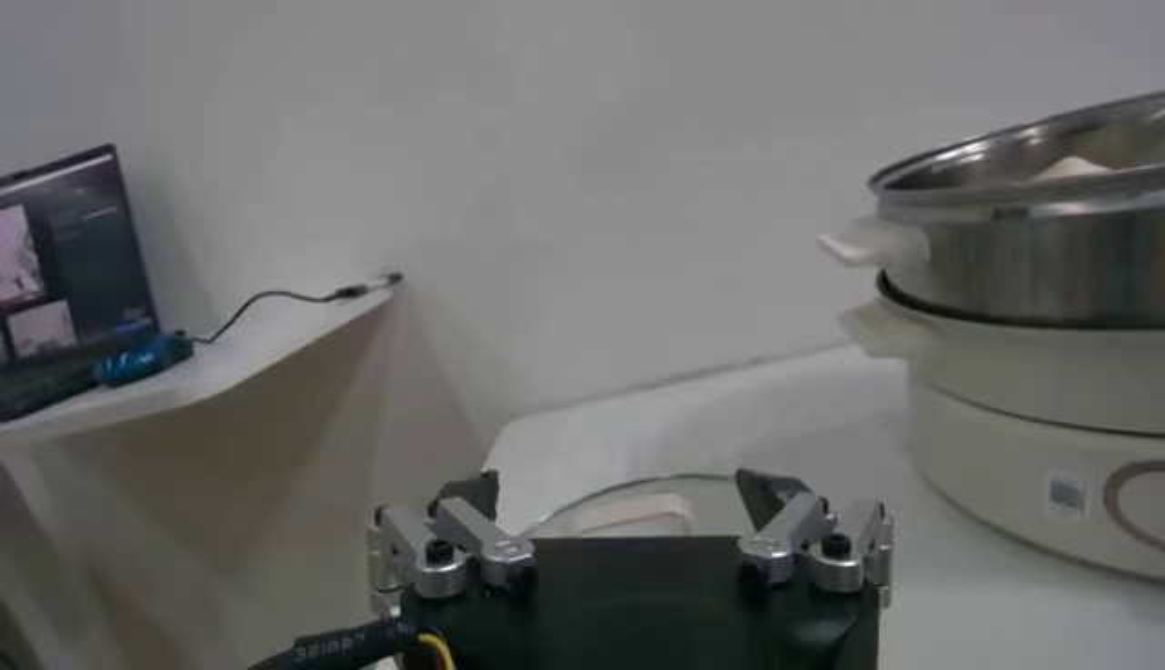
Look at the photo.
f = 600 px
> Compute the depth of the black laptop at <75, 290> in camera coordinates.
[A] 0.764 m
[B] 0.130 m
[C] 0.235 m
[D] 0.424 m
[A]
